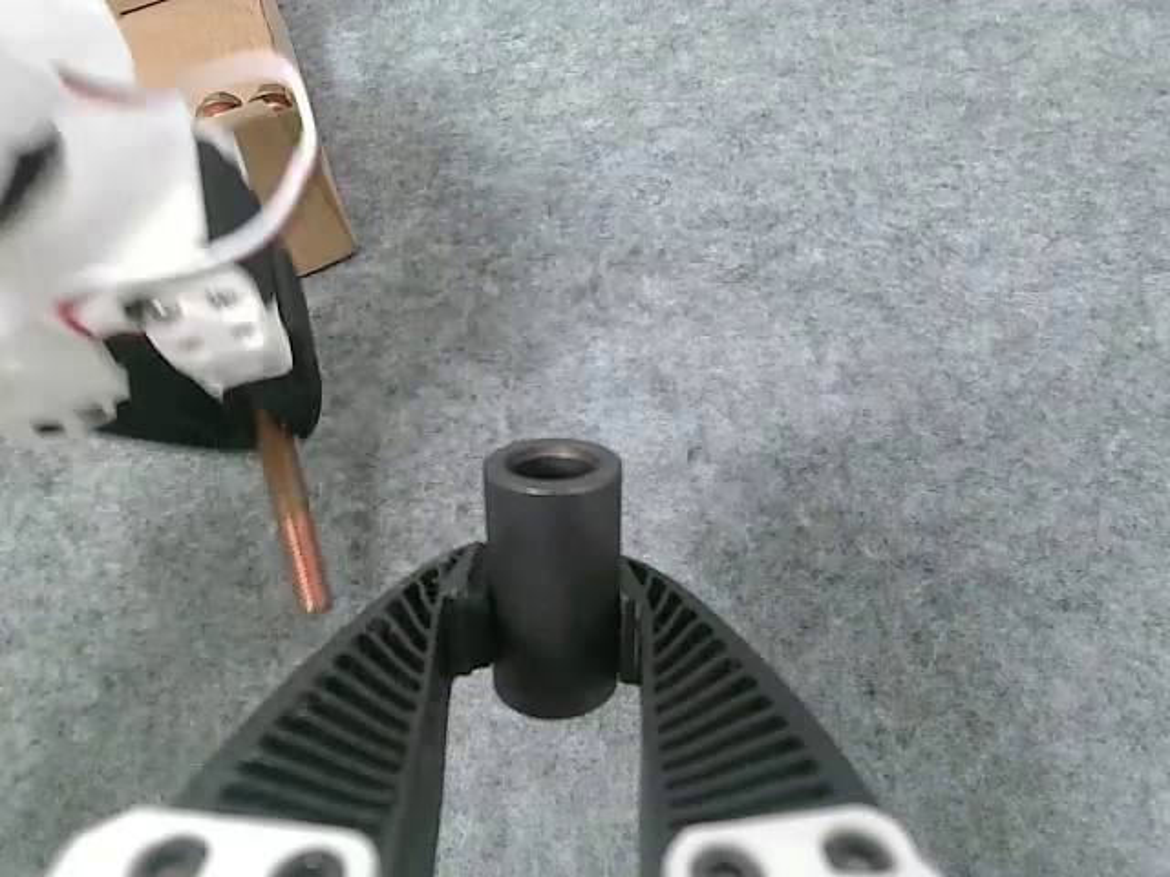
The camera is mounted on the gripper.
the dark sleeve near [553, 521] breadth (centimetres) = 2.1
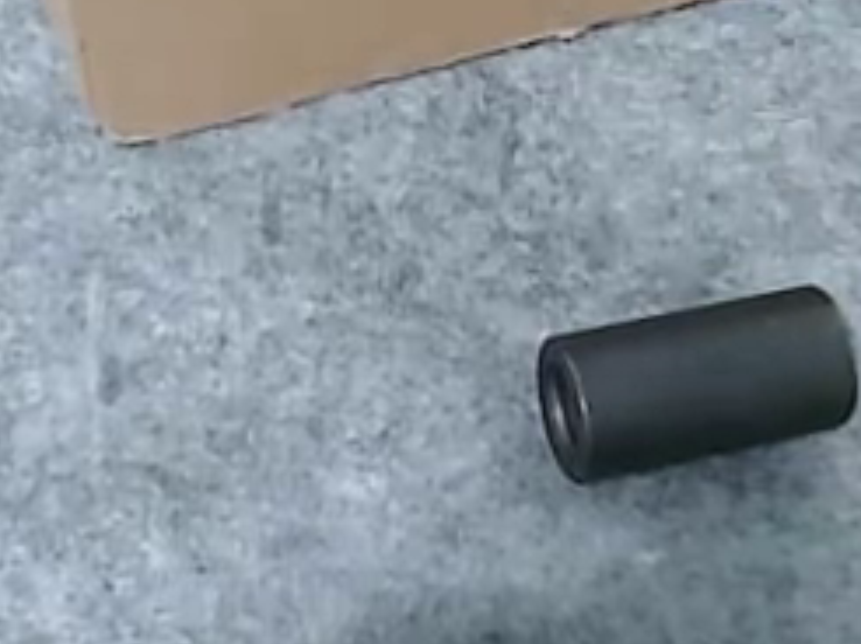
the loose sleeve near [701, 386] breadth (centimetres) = 1.8
